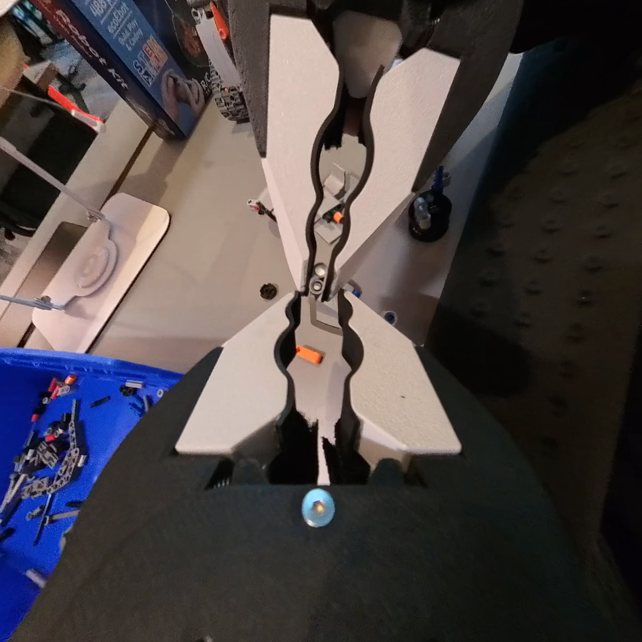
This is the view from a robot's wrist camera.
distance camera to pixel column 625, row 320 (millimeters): 142
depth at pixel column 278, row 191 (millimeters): 112
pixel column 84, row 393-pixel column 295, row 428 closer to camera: pixel column 295, row 428
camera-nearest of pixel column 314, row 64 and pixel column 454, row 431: pixel column 454, row 431
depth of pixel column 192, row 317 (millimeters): 282
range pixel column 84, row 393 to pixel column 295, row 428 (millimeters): 262
